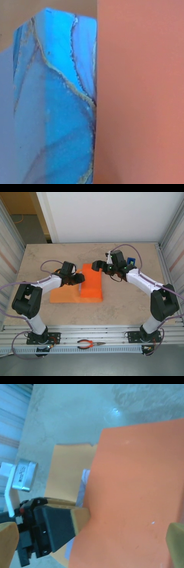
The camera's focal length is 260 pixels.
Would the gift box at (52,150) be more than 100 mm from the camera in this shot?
Nope.
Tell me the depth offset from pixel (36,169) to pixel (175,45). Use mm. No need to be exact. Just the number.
37
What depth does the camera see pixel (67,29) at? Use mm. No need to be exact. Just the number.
77
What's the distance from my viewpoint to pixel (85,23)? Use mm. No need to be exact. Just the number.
81
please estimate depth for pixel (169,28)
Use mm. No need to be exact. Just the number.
110
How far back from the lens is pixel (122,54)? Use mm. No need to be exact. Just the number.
94
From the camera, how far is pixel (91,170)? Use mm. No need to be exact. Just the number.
79
